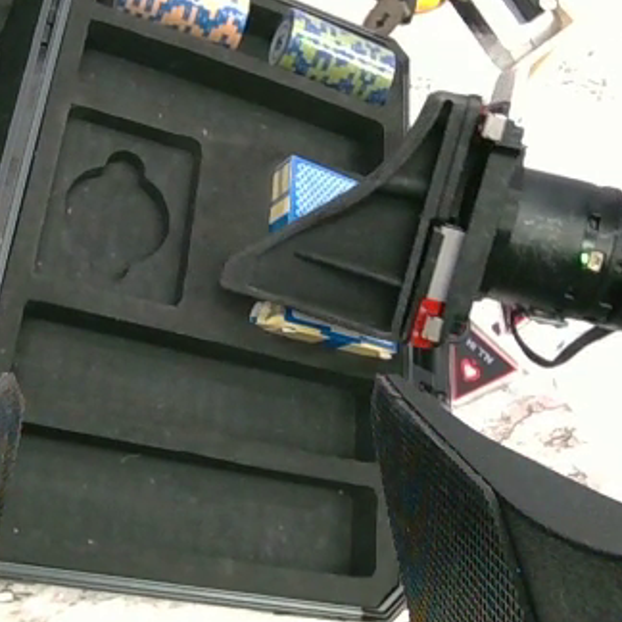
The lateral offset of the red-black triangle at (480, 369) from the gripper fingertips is 16.2cm to the right.
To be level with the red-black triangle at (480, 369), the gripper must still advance 18.1cm.
